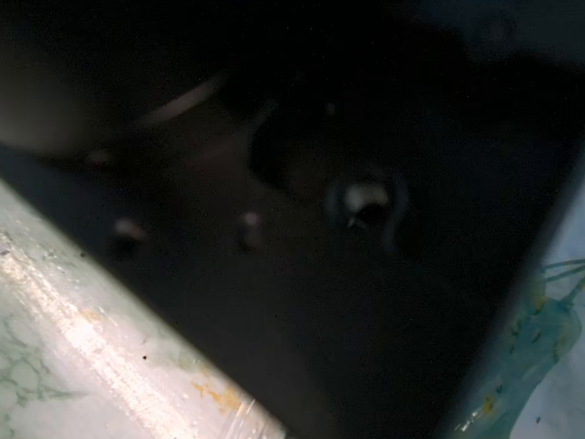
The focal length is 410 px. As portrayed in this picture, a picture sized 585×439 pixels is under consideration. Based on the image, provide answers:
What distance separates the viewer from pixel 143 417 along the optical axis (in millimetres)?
167

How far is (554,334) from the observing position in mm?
196

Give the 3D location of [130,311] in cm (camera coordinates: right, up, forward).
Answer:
(-6.4, -3.5, 16.7)

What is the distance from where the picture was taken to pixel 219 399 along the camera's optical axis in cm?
17.1

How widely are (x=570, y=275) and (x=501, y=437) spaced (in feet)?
0.280

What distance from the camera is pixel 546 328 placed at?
19.5 cm

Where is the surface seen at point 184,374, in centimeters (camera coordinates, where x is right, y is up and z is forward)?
(-4.4, -6.1, 16.9)

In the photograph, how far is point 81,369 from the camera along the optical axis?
16.4 centimetres

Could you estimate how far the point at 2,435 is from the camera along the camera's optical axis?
6.27 inches

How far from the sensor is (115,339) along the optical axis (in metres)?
0.166

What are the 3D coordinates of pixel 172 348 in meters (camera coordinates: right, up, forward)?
(-0.049, -0.050, 0.169)

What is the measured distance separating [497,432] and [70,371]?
0.199 m

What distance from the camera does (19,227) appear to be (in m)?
0.162

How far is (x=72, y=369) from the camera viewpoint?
0.536 ft
